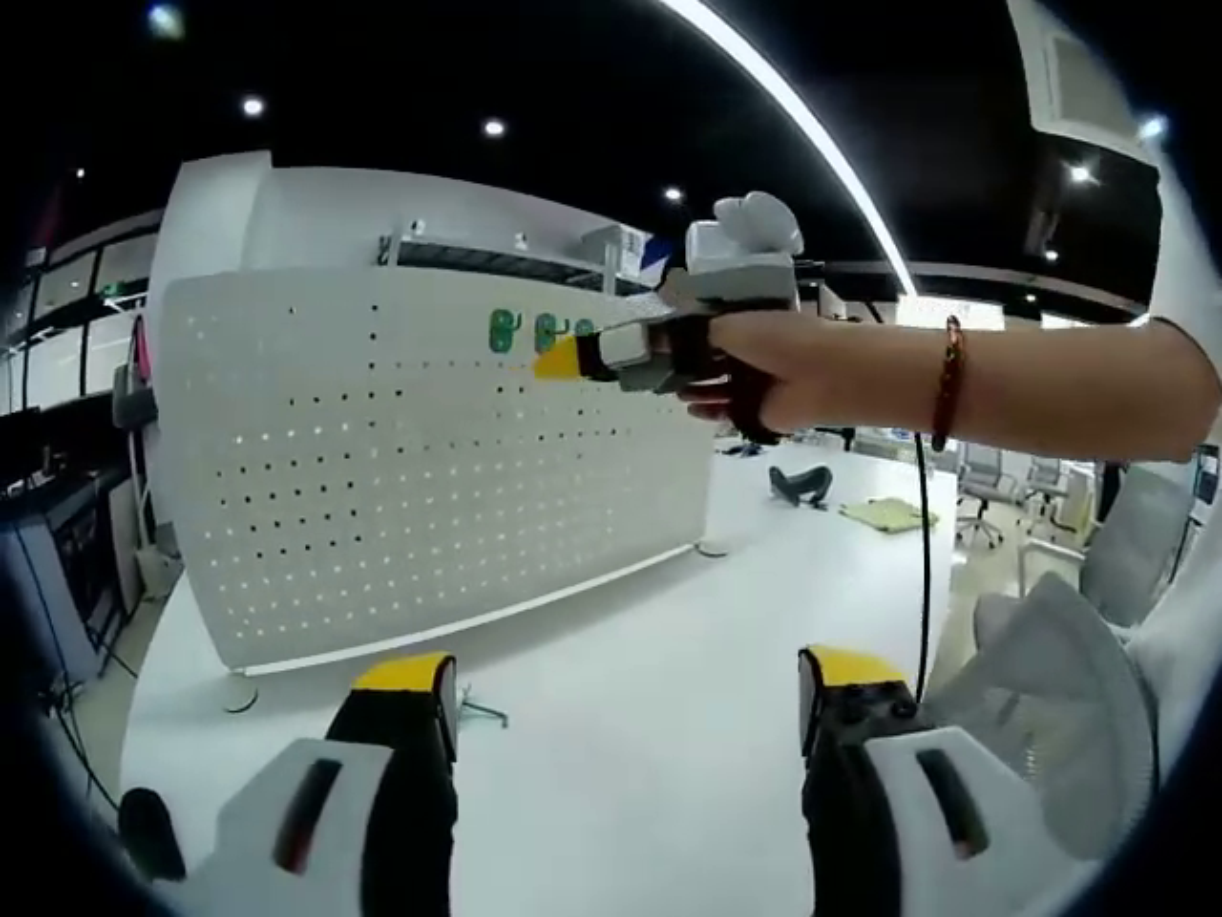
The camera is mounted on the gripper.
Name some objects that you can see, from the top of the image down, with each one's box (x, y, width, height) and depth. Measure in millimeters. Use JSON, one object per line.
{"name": "white pegboard", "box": [158, 267, 554, 402], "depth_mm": 302}
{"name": "green pegboard hook", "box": [489, 308, 34, 45], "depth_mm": 373}
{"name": "green pegboard hook", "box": [535, 313, 36, 40], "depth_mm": 407}
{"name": "beaded bracelet", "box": [932, 315, 34, 138], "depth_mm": 142}
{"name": "yellow-green cloth", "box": [840, 497, 98, 36], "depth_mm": 814}

